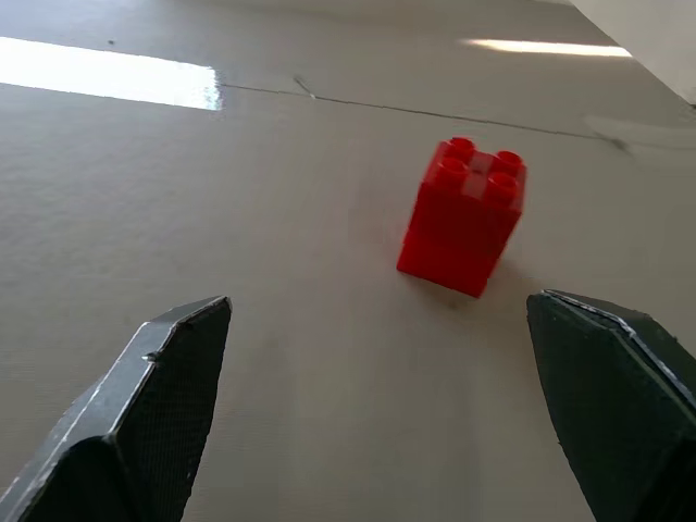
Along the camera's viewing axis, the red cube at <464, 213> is 0.143 m out.
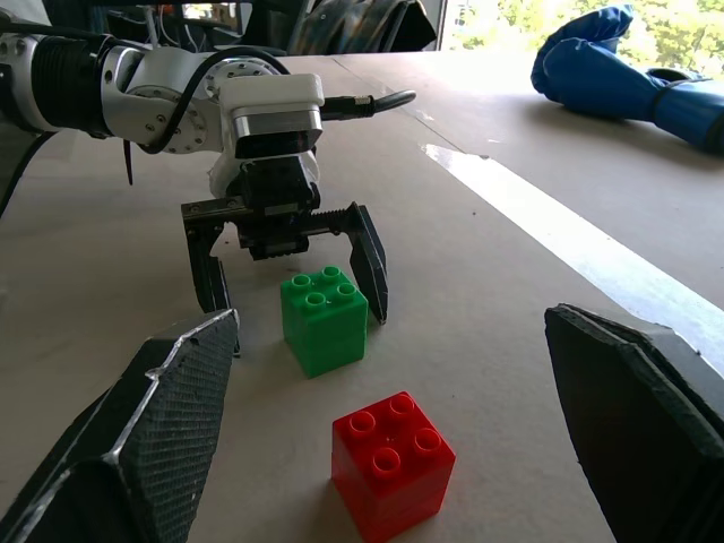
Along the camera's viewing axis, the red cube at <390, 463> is 0.143 m out.
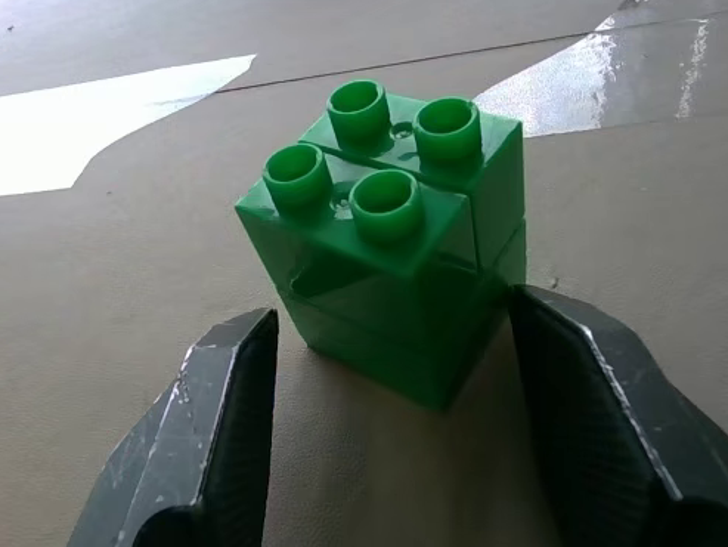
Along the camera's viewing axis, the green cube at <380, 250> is 0.082 m out.
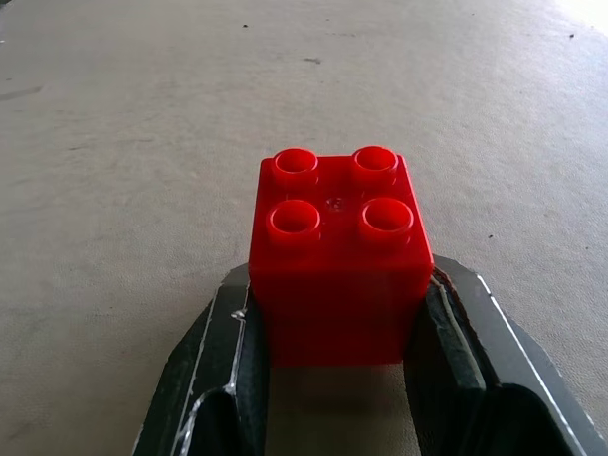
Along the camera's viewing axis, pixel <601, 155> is 0.144 m out.
